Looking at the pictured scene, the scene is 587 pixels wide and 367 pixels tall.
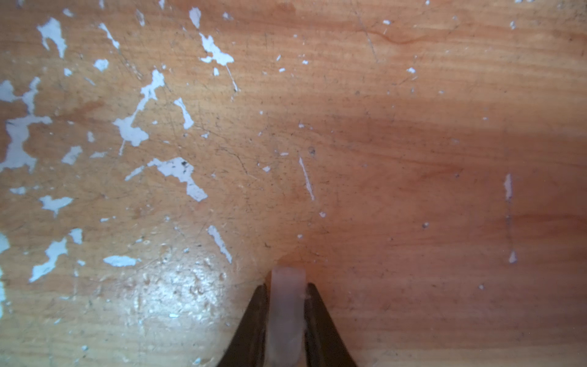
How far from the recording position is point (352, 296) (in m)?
0.100

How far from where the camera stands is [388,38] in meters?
0.108

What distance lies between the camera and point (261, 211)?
10.1cm

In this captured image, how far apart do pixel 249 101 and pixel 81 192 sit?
90 mm

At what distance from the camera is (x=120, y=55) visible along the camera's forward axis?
0.336 ft

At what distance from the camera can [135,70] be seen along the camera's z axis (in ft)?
0.336

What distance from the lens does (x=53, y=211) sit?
3.85 inches

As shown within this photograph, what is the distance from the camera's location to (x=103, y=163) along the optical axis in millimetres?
100

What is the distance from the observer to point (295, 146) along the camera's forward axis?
0.339 ft

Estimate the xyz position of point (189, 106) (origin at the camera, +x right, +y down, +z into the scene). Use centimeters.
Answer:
(-4.8, -3.3, 10.2)

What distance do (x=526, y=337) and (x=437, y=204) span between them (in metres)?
0.075

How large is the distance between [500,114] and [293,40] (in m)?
0.114

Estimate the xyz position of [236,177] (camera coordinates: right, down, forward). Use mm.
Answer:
(-25, 0, 101)

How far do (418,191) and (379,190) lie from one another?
20 mm
